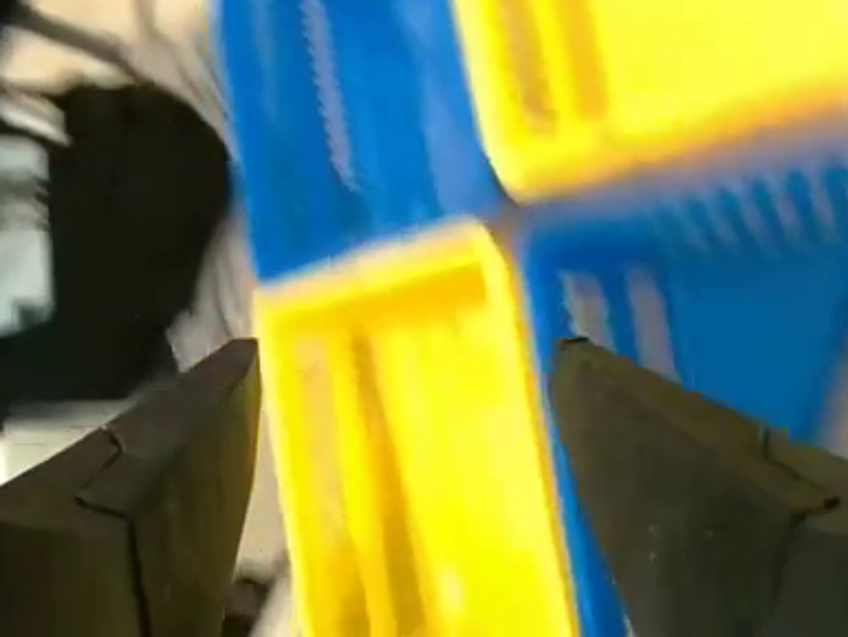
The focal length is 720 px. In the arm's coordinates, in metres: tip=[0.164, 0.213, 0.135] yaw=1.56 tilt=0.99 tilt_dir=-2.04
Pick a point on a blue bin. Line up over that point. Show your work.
Blue bin: pixel (362, 162)
Spot straight below the gripper: (771, 321)
Gap right in the image ≈ -0.156 m
Gap up in the image ≈ 0.057 m
Image right, in the arm's axes = (cos(yaw), sin(yaw)) = (cos(1.56), sin(1.56)) = (0.011, 1.000)
Image up, in the arm's axes = (-sin(yaw), cos(yaw)) = (-1.000, 0.011)
Move = gap right · image right + gap up · image up = -0.156 · (0.011, 1.000) + 0.057 · (-1.000, 0.011) = (-0.059, -0.155) m
Goal = tip + move = (0.164, 0.213) + (-0.059, -0.155) = (0.105, 0.058) m
Length of the move = √((-0.059)² + (-0.155)²) = 0.166 m
Lined up before moving (within 0.02 m)? 0.166 ≥ 0.02, so no
